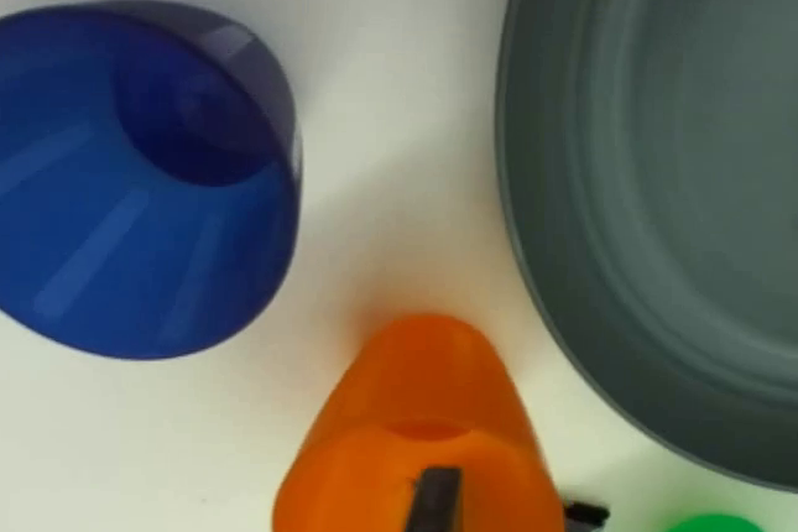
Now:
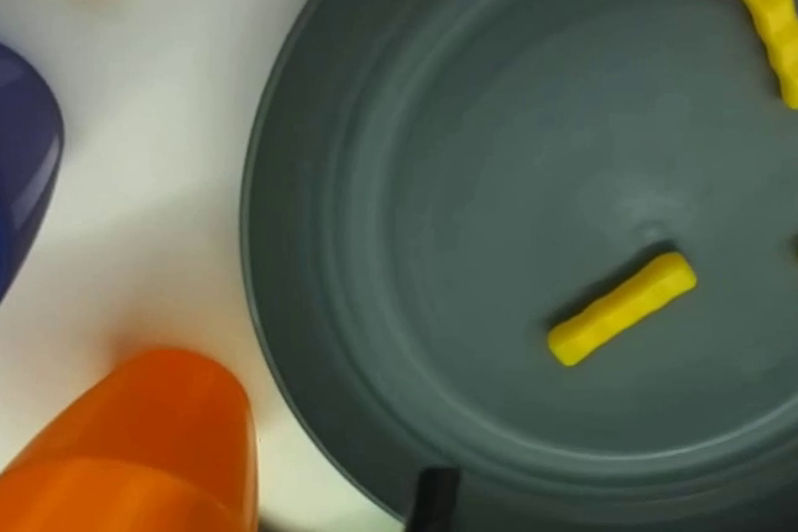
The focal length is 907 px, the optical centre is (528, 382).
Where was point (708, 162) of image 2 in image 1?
out of view
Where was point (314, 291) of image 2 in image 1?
[567, 219]
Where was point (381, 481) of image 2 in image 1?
[655, 417]
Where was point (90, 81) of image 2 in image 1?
[311, 37]
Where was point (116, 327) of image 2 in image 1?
[362, 300]
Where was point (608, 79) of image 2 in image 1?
out of view
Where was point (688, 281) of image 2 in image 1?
out of view
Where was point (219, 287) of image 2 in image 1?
[460, 238]
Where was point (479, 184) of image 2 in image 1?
[728, 67]
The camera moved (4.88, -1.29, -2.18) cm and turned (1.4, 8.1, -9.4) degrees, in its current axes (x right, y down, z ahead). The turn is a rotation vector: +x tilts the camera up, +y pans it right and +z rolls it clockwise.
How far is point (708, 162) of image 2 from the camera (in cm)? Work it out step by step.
Same point in image 1: out of view, so can't triangulate
Depth ≈ 29.2 cm
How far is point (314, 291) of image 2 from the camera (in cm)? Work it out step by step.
Same point in image 1: (567, 219)
Lens distortion: small
Corrected for the turn = (567, 219) rotated by (-1.4, -8.1, 9.4) degrees = (463, 239)
Shift in x = 463 - 314 = 149 px
Pixels from centre = 463 - 528 = -65 px
Depth = (focal length × move right - pixels from centre × move ahead) / shift = (907 × 4.88 - (-65) × (-2.18)) / 149 = (4426.16 - 141.7) / 149 = 4284.46 / 149 = 28.8 cm
